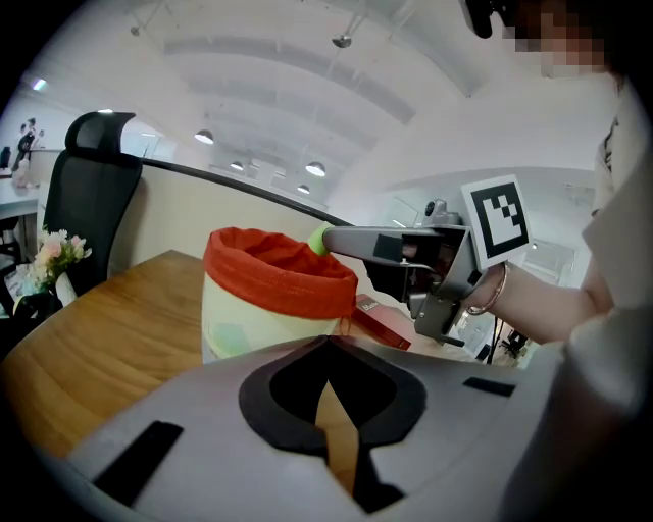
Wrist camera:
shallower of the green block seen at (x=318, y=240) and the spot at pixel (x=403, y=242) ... spot at pixel (x=403, y=242)
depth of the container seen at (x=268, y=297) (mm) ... 102
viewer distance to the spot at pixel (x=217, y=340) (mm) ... 118
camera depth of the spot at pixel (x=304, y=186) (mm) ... 5404
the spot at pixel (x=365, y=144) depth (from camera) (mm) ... 3408
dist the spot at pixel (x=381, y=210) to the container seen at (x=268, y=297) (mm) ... 3822
